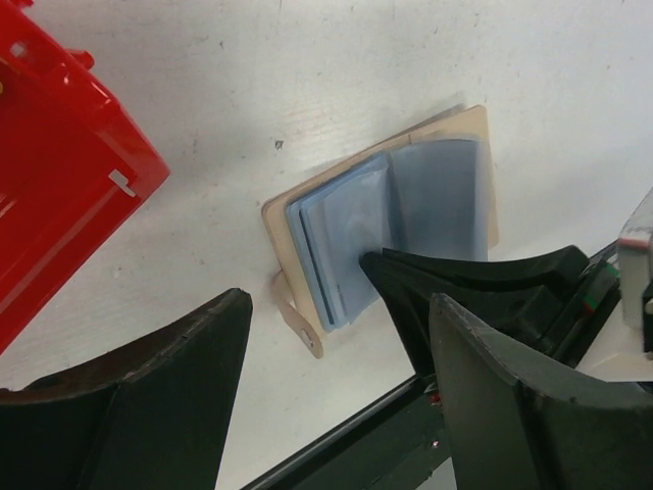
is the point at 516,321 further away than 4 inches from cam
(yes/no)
yes
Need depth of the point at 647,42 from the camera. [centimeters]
around 42.1 centimeters
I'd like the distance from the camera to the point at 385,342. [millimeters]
around 336 millimeters
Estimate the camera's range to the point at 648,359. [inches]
around 5.4 inches
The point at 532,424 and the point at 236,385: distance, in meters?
around 0.096 meters
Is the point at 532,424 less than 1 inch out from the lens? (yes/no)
no
